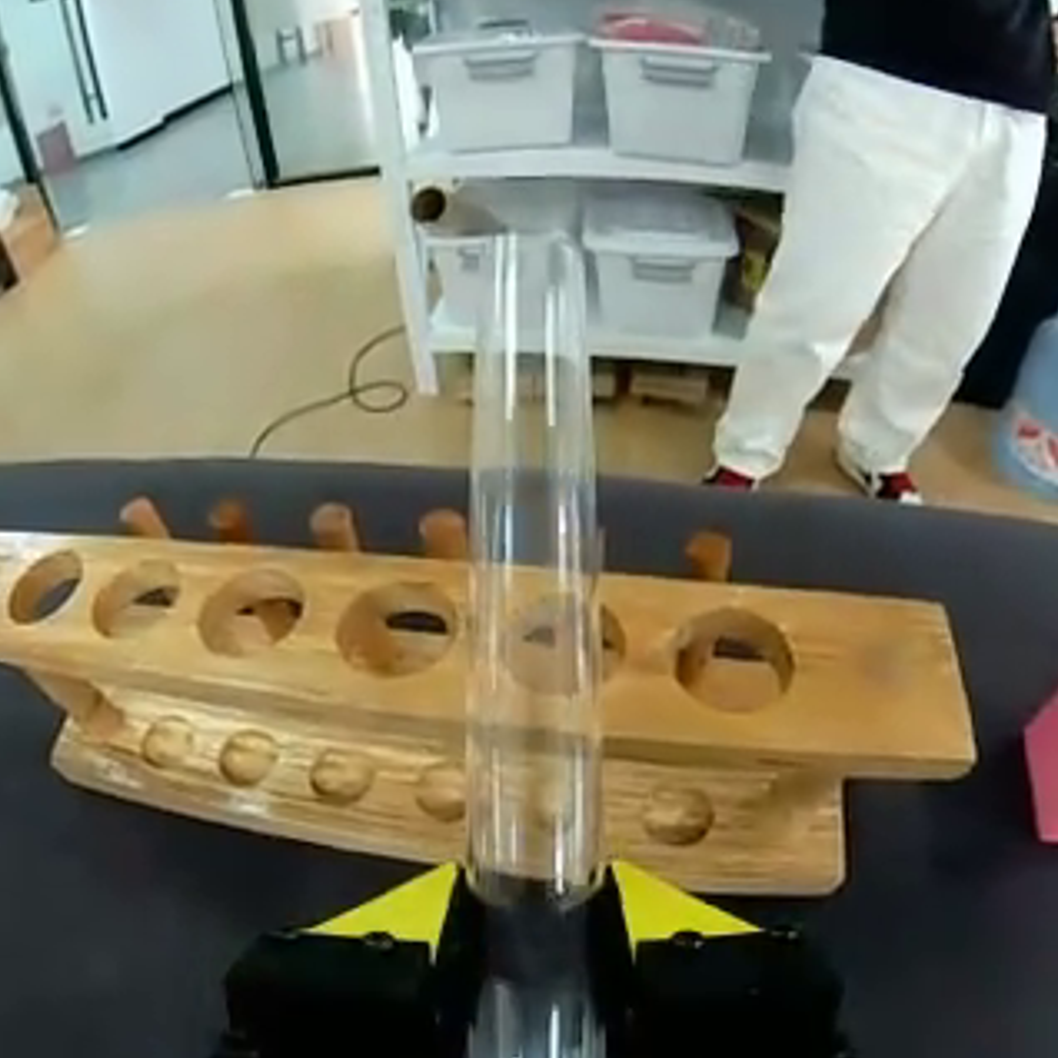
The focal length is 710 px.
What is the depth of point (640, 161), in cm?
105.8
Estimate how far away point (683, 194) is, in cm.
130.3
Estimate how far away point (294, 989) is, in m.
0.065
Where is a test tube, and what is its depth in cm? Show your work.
Position in the image: (537, 820)
Endpoints: (470, 788), (597, 788)
Span in the image = 597 - 470 = 127 px
True span ≈ 1.8 cm
Distance from the camera = focal length · true span / span in the image = 710 · 1.8 / 127 = 10.1 cm
